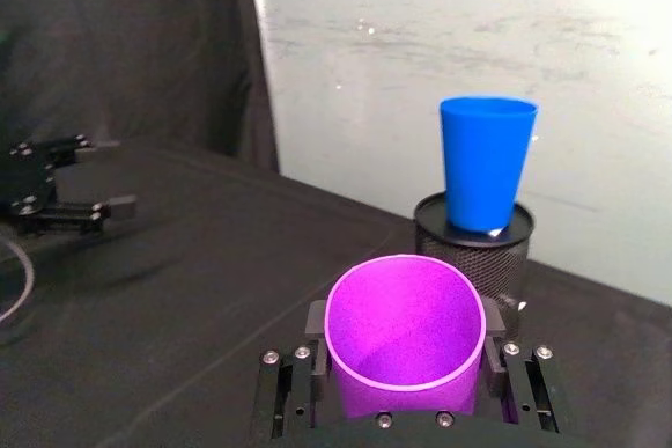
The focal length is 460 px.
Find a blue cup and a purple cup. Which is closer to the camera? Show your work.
Blue cup: at (487, 130), depth ~ 27.3 cm
Purple cup: at (405, 320), depth ~ 17.2 cm
Comparison: 17.2 < 27.3
Closer: purple cup
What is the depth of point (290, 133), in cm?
107.0
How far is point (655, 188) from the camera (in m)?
0.601
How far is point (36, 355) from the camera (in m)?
0.330
